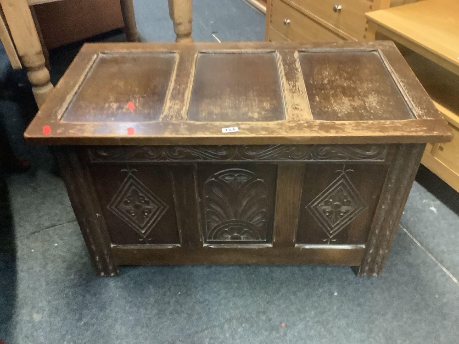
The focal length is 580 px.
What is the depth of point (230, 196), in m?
1.439
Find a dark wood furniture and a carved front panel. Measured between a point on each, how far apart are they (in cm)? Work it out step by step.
Dark wood furniture: at (253, 173), depth: about 138.5 cm
Carved front panel: at (338, 203), depth: about 143.7 cm
Offset across the image: about 22.8 cm
Depth offset = 143.7 - 138.5 = 5.2 cm
Straight-line distance = sqrt(offset across the image^2 + depth offset^2) = sqrt(22.8^2 + 5.2^2) = 23.4 cm
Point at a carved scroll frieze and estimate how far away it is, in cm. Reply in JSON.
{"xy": [240, 153], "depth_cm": 132.5}
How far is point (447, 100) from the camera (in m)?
1.768
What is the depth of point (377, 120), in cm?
130.3
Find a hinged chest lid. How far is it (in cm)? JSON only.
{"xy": [237, 96], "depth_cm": 140.6}
